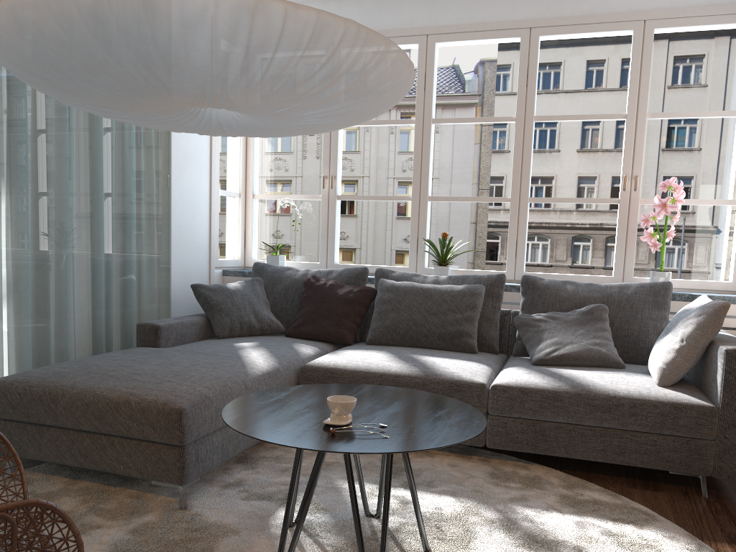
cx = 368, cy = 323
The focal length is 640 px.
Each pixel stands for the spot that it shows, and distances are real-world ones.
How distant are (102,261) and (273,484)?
1.68 m

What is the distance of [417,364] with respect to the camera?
321 cm

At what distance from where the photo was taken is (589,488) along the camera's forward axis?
2741 millimetres

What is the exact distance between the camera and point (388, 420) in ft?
6.47

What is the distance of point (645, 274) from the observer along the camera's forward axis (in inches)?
2075

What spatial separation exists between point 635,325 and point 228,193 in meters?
2.94

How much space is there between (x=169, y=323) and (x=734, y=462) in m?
2.83

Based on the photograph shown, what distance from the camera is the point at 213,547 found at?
2.07m

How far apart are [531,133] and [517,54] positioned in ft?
191

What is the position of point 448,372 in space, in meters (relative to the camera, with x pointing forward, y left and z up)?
(3.07, -0.39, -0.24)

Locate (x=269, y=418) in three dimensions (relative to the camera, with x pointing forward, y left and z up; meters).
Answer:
(1.94, 0.30, -0.29)

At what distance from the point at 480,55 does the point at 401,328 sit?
59.0 metres

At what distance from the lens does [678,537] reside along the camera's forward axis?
229cm

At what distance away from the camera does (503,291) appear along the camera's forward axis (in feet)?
12.5

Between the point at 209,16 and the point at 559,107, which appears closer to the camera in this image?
the point at 209,16

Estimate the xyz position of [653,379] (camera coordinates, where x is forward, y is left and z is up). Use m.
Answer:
(3.00, -1.35, -0.26)

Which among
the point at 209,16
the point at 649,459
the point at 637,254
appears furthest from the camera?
the point at 637,254

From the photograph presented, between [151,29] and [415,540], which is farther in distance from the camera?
[415,540]

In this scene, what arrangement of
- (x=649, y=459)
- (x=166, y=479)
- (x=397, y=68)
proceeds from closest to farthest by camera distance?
(x=397, y=68) → (x=166, y=479) → (x=649, y=459)

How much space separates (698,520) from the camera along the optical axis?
2475 millimetres

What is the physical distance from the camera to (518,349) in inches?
143

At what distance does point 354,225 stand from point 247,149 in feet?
194

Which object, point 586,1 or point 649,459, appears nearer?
point 649,459
